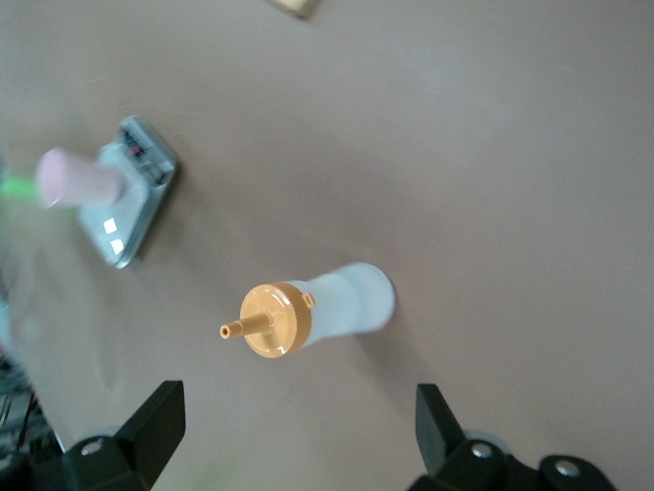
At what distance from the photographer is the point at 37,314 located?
0.823 metres

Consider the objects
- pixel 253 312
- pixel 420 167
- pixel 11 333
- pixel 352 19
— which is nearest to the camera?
pixel 253 312

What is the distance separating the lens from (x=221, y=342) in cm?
53.2

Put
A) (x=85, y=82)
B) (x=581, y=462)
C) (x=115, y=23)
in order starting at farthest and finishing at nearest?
1. (x=85, y=82)
2. (x=115, y=23)
3. (x=581, y=462)

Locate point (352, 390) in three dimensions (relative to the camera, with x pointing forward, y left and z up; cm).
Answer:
(42.5, -2.4, -15.4)

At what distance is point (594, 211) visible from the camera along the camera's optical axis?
1.013 feet

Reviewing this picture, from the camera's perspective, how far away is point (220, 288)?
1.750 feet

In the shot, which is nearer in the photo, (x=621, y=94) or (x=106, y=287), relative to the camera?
(x=621, y=94)

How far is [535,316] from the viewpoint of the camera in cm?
33.1

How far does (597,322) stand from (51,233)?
2.997 feet

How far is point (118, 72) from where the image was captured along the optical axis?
664mm

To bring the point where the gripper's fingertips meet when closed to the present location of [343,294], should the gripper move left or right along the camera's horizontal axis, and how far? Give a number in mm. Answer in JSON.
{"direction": "right", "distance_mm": 23}

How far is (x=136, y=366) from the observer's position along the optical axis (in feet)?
2.088

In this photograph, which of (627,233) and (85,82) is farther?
(85,82)

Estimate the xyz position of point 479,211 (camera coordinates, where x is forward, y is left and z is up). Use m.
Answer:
(0.355, -0.135, 0.032)

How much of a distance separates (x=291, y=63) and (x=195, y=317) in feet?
1.183

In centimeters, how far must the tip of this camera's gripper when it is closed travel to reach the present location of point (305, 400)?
31.8

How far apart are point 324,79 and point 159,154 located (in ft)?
0.904

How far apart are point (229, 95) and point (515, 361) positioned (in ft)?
1.506

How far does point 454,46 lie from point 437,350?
28.6cm

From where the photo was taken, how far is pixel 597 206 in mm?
308

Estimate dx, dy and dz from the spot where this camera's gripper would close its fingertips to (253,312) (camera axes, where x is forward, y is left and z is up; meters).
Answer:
(0.119, 0.043, 0.013)

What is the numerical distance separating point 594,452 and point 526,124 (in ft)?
0.888

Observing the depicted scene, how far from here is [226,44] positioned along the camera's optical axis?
0.528 m

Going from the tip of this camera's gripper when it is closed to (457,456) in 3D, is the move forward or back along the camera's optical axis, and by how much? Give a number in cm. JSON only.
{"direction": "back", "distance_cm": 6.2}

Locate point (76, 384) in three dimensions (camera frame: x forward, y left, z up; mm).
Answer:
(740, 478, -258)
